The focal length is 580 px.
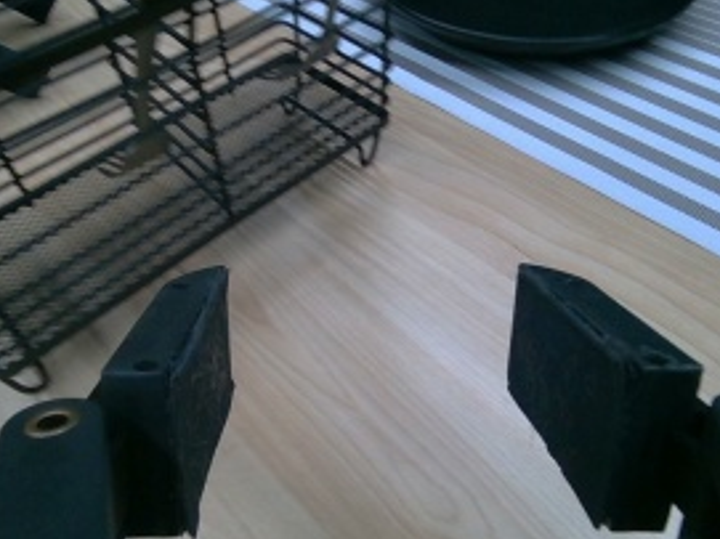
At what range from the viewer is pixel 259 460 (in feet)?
0.674

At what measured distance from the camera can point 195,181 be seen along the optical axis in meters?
0.290

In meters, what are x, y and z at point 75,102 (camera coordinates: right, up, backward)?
(-0.172, 0.101, -0.338)

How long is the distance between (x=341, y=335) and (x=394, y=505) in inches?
2.75

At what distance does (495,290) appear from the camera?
0.827 ft

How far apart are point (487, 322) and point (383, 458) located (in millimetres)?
72

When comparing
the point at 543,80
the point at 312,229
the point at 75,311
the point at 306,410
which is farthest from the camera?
the point at 543,80

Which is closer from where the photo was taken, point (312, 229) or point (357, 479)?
point (357, 479)

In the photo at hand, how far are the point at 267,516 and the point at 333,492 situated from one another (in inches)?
0.94

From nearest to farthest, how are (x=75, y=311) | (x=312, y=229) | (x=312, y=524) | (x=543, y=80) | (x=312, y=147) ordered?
(x=312, y=524) → (x=75, y=311) → (x=312, y=229) → (x=312, y=147) → (x=543, y=80)

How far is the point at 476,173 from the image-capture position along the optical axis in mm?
297

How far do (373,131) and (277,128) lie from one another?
5.7cm

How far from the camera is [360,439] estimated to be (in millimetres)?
211

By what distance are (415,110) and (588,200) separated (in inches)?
4.18

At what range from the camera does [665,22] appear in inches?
13.35

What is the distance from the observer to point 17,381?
0.223 m

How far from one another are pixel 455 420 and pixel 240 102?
0.720ft

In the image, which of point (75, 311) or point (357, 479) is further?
point (75, 311)

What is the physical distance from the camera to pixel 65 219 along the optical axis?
0.901ft

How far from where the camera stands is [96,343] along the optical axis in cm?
23.4

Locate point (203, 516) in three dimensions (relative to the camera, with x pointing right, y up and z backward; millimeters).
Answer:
(-53, -84, -193)

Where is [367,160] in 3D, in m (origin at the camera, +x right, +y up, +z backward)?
(0.004, 0.056, -0.301)
